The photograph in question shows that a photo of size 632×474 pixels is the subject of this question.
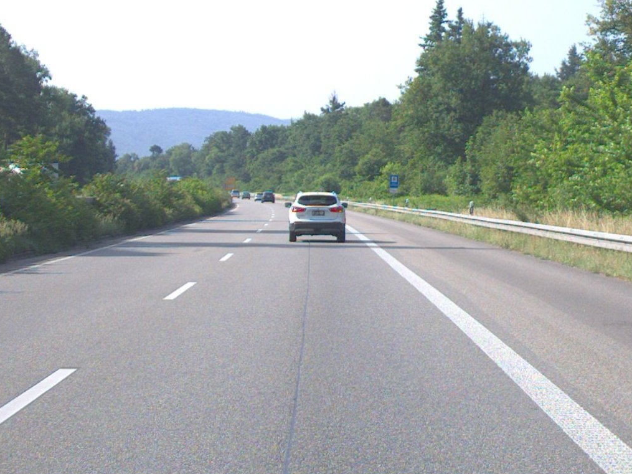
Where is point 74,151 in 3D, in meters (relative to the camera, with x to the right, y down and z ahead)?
(-6.88, -2.42, 60.96)

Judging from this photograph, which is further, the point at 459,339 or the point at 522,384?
the point at 459,339

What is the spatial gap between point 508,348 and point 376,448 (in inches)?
340

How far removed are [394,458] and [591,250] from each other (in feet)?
115

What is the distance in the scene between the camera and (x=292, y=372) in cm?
1853

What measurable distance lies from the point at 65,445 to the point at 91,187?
53.7 meters

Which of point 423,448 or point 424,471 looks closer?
point 424,471

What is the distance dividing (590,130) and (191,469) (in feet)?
205

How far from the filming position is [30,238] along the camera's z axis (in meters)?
47.9

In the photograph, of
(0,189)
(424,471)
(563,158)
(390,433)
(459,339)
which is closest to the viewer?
(424,471)

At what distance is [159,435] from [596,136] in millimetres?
59530

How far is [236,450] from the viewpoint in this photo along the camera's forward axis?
1285cm

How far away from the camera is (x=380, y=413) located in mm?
15080

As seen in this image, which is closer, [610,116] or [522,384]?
[522,384]

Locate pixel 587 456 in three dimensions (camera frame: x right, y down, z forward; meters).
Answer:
(1.63, 1.31, 12.76)

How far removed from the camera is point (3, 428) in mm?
13983

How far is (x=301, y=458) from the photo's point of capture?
12.5m

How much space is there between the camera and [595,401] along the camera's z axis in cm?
1606

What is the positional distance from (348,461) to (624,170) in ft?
191

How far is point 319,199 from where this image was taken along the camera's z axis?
66666mm

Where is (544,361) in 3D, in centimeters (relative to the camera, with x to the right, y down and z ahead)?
(213, 116, 1988)

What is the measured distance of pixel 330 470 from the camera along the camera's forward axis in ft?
39.0

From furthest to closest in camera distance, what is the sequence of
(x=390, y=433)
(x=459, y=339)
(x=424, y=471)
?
(x=459, y=339), (x=390, y=433), (x=424, y=471)
